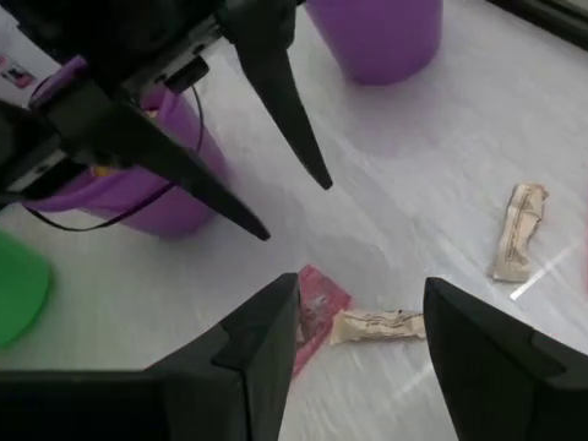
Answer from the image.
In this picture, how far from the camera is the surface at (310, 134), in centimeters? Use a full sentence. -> The scene depth at the surface at (310, 134) is 16.7 centimeters.
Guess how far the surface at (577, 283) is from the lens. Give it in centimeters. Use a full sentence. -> The camera's distance to the surface at (577, 283) comes out to 25.8 centimeters.
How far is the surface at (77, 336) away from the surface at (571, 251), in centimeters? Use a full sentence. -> The distance of the surface at (77, 336) from the surface at (571, 251) is about 45.4 centimeters.
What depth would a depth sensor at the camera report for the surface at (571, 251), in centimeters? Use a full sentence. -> From the viewpoint of this photo, the surface at (571, 251) is 26.8 centimeters away.
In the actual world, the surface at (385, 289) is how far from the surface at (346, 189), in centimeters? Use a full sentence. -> The segment joining the surface at (385, 289) and the surface at (346, 189) has a length of 10.3 centimeters.
